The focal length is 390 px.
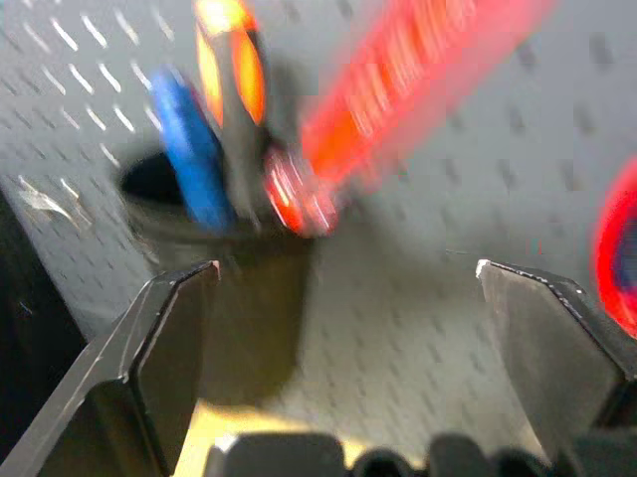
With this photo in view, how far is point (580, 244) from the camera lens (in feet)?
0.590

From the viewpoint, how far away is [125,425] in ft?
0.206

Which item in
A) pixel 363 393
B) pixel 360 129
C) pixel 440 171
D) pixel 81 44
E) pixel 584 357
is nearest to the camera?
pixel 584 357

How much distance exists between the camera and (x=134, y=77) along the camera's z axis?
22.7 cm

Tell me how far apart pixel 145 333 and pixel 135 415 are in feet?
0.044

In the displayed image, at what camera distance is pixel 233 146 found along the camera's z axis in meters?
0.159

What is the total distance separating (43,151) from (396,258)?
281 millimetres

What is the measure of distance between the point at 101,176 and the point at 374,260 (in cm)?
21.5

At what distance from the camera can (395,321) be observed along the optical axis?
247mm

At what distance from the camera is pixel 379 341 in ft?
0.859

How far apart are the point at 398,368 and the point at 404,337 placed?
0.031m

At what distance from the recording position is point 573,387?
0.232ft

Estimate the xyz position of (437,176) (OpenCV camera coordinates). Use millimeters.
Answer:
(58, -31, 190)

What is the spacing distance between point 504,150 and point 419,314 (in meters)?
0.108

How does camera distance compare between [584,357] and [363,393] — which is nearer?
[584,357]

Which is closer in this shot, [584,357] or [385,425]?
[584,357]

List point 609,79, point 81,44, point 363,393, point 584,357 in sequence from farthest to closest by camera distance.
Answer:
1. point 363,393
2. point 81,44
3. point 609,79
4. point 584,357

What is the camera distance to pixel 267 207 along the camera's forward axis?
0.548 ft

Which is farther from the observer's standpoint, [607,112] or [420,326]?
[420,326]

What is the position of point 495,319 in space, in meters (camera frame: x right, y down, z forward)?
(0.046, 0.021, 0.101)

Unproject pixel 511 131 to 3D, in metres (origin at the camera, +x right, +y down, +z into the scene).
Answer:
(0.083, -0.047, 0.168)

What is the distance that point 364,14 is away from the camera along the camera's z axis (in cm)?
16.5

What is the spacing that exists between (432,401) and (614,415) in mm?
228
